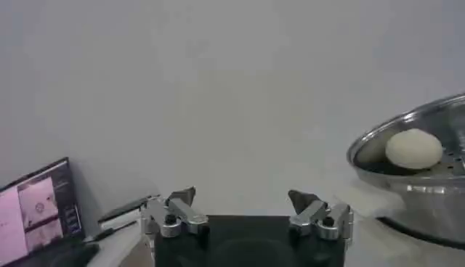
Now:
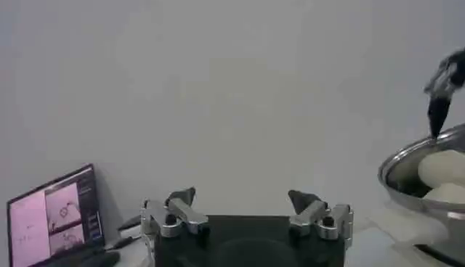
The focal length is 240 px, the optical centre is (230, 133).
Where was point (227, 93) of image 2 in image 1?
[204, 80]
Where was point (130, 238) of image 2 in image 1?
[111, 229]
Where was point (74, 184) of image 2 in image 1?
[49, 178]
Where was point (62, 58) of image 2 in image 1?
[26, 45]
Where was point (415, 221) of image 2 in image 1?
[378, 196]
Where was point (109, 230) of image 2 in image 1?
[88, 223]
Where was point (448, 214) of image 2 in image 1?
[407, 188]
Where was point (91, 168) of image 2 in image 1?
[67, 162]
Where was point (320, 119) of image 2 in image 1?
[297, 104]
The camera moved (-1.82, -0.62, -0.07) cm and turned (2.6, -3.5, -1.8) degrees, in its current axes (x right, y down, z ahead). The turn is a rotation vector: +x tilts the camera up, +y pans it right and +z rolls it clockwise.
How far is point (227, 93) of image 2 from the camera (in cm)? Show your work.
In image 1: (204, 80)
Lens distortion: small
With the camera's turn undone = (204, 80) rotated by (-2.6, 3.5, 1.8) degrees = (220, 91)
Shift in x = 220 − 227 = -7 px, too small to triangulate
Depth by eye ≈ 66.9 cm
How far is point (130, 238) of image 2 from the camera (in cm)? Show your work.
In image 1: (111, 229)
Lens distortion: small
With the camera's turn undone = (111, 229) rotated by (-2.6, 3.5, 1.8) degrees = (124, 235)
Shift in x = 124 − 130 = -6 px, too small to triangulate
Depth by eye ≈ 64.8 cm
